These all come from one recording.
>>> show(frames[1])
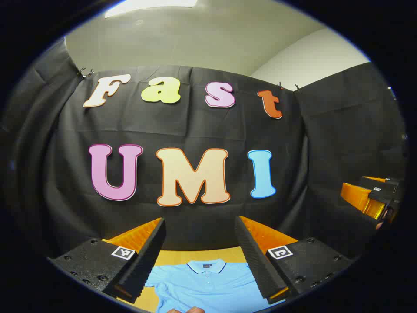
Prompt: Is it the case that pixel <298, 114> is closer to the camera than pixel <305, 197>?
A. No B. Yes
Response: A. No

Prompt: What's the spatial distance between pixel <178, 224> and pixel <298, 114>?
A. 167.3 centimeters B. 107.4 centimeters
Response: B. 107.4 centimeters

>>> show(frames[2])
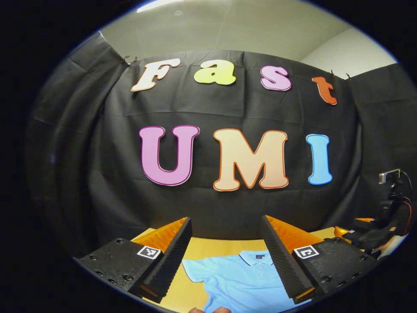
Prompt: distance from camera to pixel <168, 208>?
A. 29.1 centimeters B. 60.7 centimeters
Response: B. 60.7 centimeters

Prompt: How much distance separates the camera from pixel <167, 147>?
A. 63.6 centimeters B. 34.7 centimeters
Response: A. 63.6 centimeters

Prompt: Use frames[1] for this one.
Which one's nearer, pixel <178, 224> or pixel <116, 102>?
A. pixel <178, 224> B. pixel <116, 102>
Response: A. pixel <178, 224>

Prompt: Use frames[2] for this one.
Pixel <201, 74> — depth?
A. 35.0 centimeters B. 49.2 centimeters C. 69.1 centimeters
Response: C. 69.1 centimeters

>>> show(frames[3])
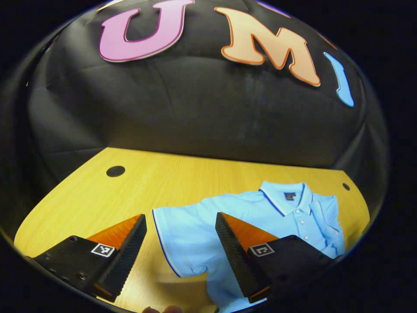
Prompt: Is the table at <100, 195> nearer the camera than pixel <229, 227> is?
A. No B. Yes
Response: A. No

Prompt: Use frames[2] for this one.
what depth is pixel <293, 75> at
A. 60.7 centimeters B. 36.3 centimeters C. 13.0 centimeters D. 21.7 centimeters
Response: A. 60.7 centimeters

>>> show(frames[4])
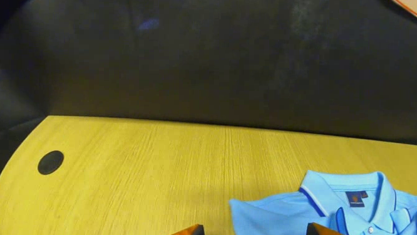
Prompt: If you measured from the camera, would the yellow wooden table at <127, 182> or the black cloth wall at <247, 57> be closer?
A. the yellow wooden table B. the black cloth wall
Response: A. the yellow wooden table

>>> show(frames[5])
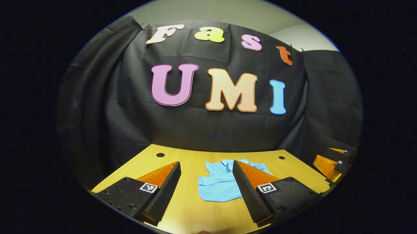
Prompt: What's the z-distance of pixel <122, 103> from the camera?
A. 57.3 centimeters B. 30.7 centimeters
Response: A. 57.3 centimeters

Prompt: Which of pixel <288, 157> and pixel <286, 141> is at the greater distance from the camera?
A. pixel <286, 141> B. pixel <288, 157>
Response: A. pixel <286, 141>

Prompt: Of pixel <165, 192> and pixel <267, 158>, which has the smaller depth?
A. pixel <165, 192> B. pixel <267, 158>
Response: A. pixel <165, 192>

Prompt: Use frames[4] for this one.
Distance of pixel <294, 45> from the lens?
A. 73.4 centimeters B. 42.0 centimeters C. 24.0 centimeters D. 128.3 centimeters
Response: C. 24.0 centimeters

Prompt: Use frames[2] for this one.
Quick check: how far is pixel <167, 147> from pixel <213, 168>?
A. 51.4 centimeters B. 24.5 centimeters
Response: B. 24.5 centimeters

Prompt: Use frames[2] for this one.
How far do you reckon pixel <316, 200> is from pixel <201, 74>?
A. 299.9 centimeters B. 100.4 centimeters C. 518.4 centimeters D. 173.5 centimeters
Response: B. 100.4 centimeters

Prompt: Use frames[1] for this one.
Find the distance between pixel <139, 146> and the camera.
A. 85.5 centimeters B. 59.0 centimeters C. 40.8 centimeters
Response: B. 59.0 centimeters

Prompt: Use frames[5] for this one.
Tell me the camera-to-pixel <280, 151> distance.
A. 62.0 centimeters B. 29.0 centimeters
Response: A. 62.0 centimeters

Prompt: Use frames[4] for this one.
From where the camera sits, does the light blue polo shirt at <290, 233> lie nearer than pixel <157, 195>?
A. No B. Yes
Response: B. Yes

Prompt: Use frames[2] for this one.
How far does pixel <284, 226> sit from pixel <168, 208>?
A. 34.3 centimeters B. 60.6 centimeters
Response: B. 60.6 centimeters

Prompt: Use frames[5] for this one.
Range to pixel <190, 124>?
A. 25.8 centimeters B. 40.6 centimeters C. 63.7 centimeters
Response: C. 63.7 centimeters

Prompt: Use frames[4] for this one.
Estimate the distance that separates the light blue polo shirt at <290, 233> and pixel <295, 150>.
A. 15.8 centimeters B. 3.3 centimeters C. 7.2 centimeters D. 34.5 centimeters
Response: A. 15.8 centimeters

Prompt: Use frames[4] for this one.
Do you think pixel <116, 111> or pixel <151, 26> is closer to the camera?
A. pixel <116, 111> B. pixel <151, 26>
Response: B. pixel <151, 26>

